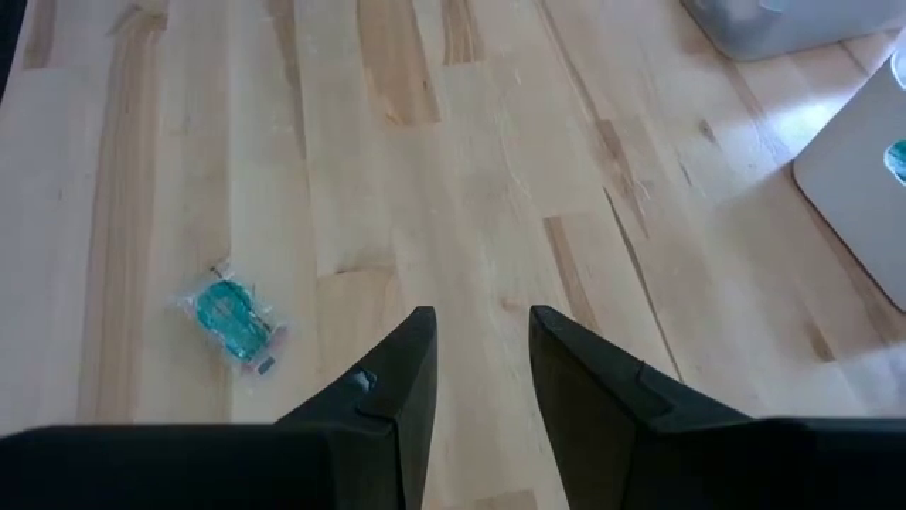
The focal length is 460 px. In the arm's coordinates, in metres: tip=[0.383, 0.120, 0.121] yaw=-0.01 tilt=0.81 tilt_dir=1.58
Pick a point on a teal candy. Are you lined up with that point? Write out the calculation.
Teal candy: pixel (224, 306)
Spot straight below the gripper: (478, 406)
Offset right in the image ~ -0.126 m
Offset up in the image ~ 0.044 m
Image right, in the arm's axes = (cos(yaw), sin(yaw)) = (cos(-0.01), sin(-0.01)) = (1.000, -0.010)
Image up, in the arm's axes = (-sin(yaw), cos(yaw)) = (0.010, 1.000)
Move = offset right * image right + offset up * image up = -0.126 * (1.000, -0.010) + 0.044 * (0.010, 1.000) = (-0.126, 0.045) m
New position = tip + move = (0.383, 0.120) + (-0.126, 0.045) = (0.257, 0.165) m
Length of the move = sqrt((-0.126)**2 + 0.045**2) = 0.134 m
Lined up (within 0.02 m)? 0.134 >= 0.02, so no
